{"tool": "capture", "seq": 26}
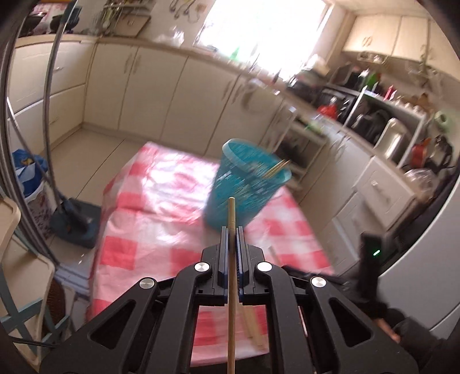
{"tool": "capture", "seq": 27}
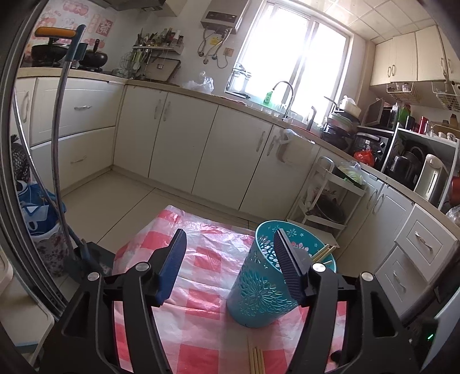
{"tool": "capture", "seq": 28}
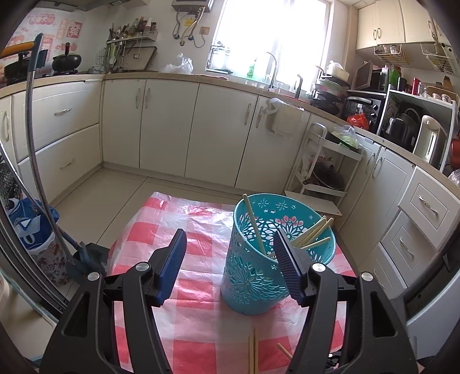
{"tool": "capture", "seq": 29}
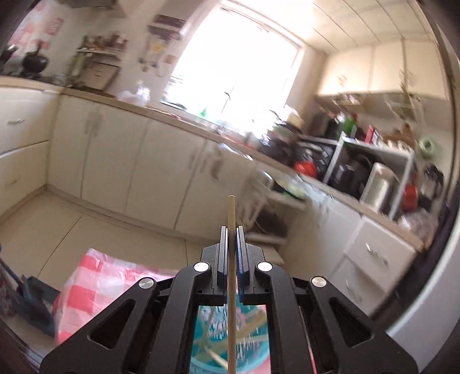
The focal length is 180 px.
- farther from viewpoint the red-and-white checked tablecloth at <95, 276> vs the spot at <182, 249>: The spot at <182, 249>.
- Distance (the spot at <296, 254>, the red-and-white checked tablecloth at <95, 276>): 113.6 cm.
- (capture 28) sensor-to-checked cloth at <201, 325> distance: 19.4 cm.
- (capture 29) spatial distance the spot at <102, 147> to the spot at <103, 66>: 87.0 cm.
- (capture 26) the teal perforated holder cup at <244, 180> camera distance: 27.7 cm.
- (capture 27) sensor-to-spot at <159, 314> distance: 20.0 cm.
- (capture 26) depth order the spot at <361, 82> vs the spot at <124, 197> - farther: The spot at <361, 82>.
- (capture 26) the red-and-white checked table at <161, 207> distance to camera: 33.2 cm.
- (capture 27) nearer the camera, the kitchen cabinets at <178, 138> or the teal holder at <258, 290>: The teal holder.
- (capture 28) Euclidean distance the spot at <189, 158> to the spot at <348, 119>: 124.7 cm.
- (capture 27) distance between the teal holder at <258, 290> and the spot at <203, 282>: 13.6 cm.
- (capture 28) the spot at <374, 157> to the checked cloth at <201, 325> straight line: 117.0 cm.
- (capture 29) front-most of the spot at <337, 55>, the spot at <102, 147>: The spot at <102, 147>.
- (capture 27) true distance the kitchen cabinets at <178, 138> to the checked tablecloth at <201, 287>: 105.5 cm.
